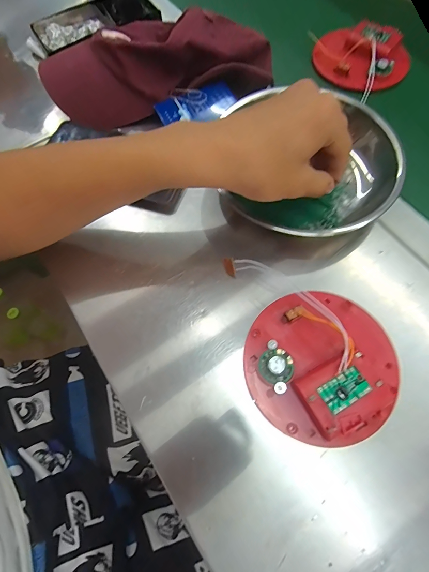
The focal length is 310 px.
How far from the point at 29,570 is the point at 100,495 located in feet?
0.27

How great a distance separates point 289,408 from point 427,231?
224mm

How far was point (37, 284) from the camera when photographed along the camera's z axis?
1.02 meters

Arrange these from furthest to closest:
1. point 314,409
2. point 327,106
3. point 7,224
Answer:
1. point 7,224
2. point 314,409
3. point 327,106

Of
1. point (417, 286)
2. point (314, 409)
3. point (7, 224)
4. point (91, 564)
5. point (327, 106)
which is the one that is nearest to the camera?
point (327, 106)

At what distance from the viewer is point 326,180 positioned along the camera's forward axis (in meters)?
0.25

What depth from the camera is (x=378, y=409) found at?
0.23m

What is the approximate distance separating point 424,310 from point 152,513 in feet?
1.23

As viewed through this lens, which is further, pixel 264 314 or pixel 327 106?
pixel 264 314

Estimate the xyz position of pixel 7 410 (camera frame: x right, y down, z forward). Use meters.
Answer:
(-0.233, 0.140, 0.345)

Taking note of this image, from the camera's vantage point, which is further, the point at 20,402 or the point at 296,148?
the point at 20,402

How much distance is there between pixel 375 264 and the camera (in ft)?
0.96

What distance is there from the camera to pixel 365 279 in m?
0.29

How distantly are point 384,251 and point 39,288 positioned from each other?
1.05 m

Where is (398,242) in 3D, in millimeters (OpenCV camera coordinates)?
(180, -42, 301)

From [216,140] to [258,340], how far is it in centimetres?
16.0

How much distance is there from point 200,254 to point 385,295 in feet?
0.72

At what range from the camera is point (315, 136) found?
211 millimetres

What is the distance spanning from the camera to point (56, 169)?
22.6cm

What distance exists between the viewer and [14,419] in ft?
1.12

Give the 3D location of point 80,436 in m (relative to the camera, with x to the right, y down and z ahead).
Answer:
(-0.153, 0.171, 0.351)

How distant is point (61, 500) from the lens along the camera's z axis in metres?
0.34

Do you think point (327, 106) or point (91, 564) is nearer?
point (327, 106)
